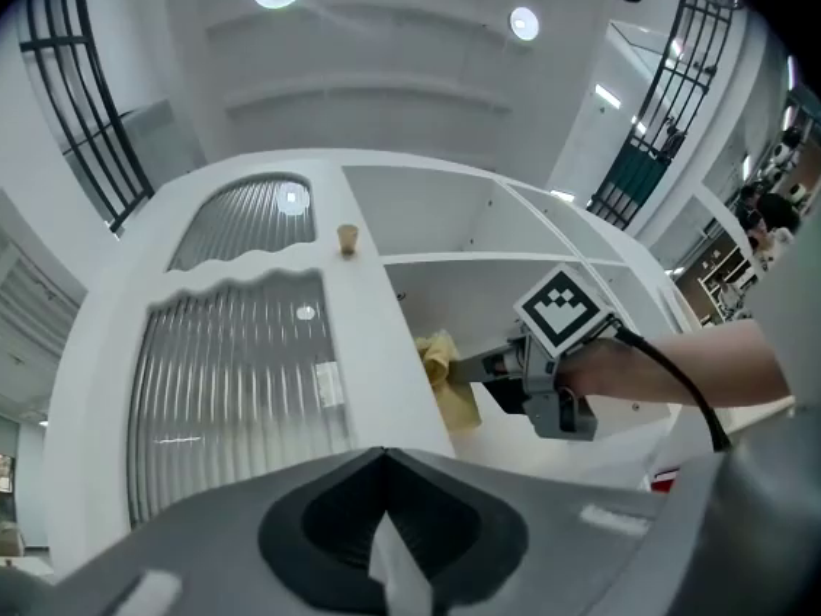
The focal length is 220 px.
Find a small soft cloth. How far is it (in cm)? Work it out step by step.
Position in the image: (458, 407)
Endpoints: (432, 336), (466, 429)
Size in the image = √((466 − 432)² + (429 − 336)²) = 99 px
Physical size ≈ 13.5 cm
Depth = focal length × physical size / size in the image = 220 × 13.5 / 99 = 30.0 cm
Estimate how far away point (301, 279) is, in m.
0.188
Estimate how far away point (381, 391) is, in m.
0.140
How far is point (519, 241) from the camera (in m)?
0.435
